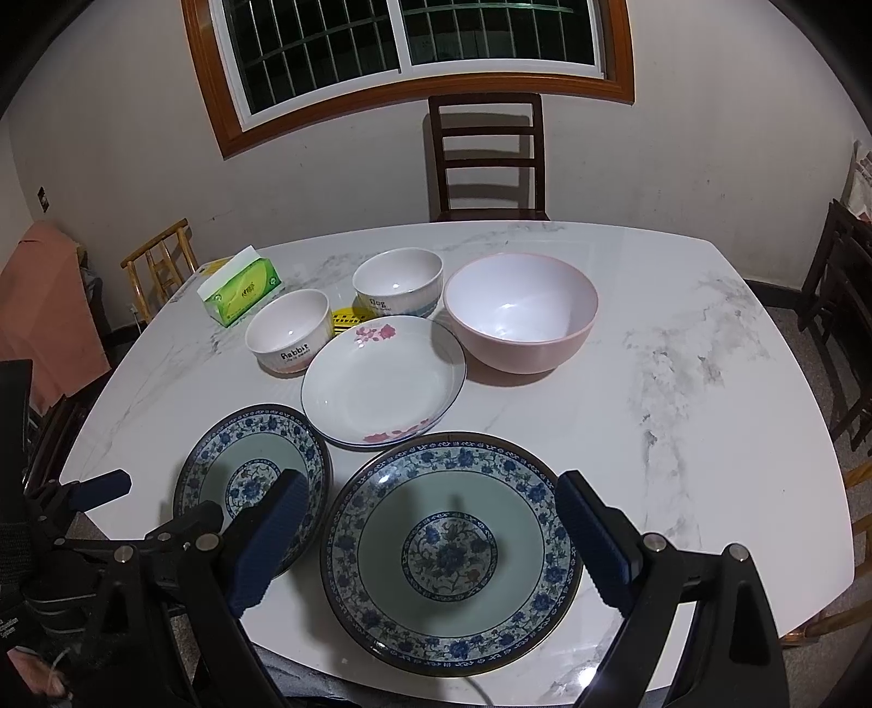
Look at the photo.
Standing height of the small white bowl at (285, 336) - 6 centimetres
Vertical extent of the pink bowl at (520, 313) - 8 centimetres
